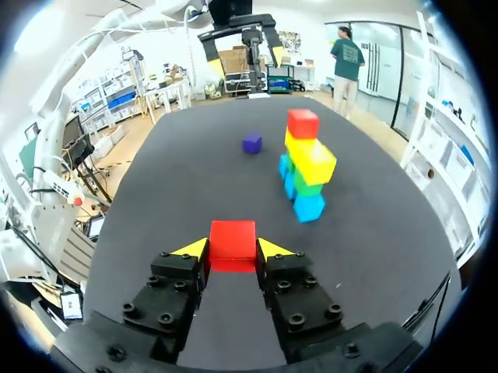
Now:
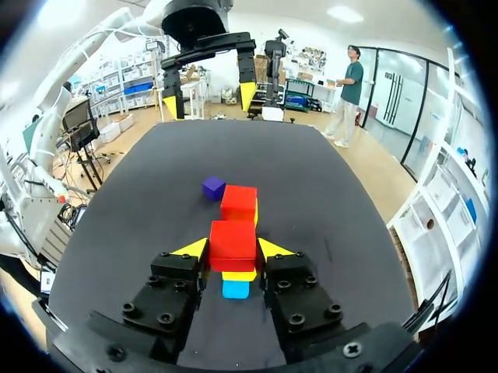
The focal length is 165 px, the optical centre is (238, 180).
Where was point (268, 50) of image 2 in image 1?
[246, 39]
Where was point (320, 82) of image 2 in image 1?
[299, 63]
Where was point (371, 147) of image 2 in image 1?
[360, 116]
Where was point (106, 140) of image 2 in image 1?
[100, 155]
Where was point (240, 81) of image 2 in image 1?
[272, 49]
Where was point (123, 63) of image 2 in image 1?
[102, 78]
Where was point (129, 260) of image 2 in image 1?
[188, 222]
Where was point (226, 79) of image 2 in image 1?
[207, 75]
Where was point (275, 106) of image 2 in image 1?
[261, 91]
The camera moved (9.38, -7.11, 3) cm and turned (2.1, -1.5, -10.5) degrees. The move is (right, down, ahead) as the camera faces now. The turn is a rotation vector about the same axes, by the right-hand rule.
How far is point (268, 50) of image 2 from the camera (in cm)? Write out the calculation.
Match in image 1: (246, 39)
Lens distortion: too large to triangulate
Estimated depth ≈ 177.0 cm
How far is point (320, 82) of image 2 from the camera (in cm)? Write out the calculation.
Match in image 1: (299, 63)
Lens distortion: too large to triangulate
Estimated depth ≈ 356.1 cm
